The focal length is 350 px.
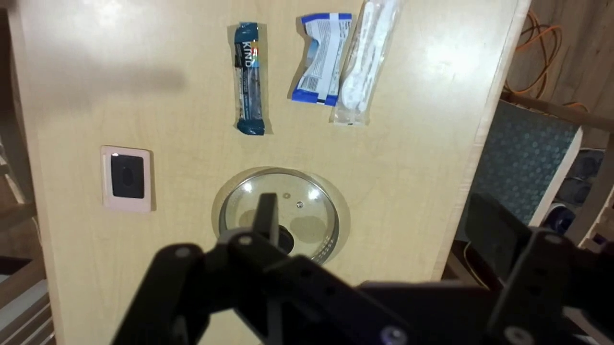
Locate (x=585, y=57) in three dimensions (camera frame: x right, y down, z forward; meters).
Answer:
(1.004, -0.423, 1.280)

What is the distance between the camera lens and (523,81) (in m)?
1.312

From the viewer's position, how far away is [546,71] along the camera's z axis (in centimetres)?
129.8

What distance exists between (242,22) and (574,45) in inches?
51.68

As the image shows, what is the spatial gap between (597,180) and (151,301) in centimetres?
111.2

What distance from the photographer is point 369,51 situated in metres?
0.522

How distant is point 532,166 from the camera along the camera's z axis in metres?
0.912

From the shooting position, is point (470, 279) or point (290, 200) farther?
point (470, 279)

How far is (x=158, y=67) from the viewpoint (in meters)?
0.537

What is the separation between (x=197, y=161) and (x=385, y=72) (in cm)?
33.8

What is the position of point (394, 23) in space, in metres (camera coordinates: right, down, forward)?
(0.124, -0.219, 0.513)

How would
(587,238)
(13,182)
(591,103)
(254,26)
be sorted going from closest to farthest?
(254,26) → (13,182) → (587,238) → (591,103)

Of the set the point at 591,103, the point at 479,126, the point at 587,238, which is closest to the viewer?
the point at 479,126

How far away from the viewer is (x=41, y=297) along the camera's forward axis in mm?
870

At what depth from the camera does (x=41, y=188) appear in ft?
1.995

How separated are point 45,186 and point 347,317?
0.705 metres

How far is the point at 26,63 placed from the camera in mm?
537

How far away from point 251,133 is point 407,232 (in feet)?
1.086

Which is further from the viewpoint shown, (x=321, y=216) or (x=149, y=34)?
(x=321, y=216)

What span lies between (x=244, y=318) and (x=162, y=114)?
519 millimetres

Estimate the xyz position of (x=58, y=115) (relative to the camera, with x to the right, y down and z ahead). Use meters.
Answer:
(-0.401, -0.093, 0.564)

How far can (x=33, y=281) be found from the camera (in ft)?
2.766
